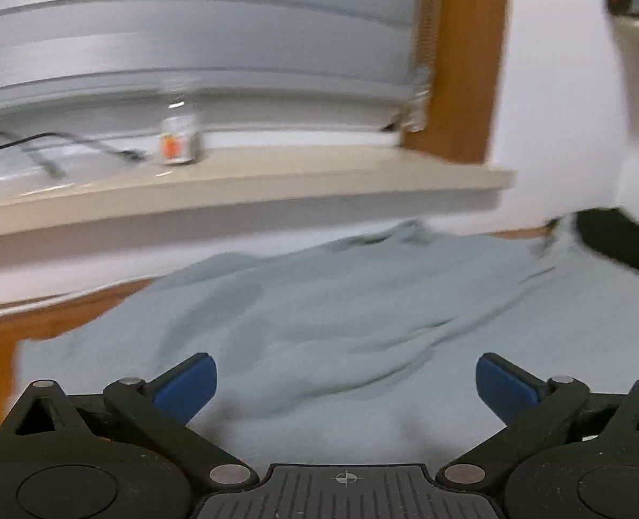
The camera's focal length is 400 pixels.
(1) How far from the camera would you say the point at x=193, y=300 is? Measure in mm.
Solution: 315 mm
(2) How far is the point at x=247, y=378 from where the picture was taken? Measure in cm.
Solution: 24.3 cm
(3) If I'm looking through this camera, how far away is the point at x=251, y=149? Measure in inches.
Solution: 18.2 in
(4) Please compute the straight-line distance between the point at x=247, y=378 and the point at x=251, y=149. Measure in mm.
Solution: 303 mm
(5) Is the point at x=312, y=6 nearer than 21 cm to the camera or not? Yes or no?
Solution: no
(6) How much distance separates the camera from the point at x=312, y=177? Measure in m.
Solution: 0.384 m
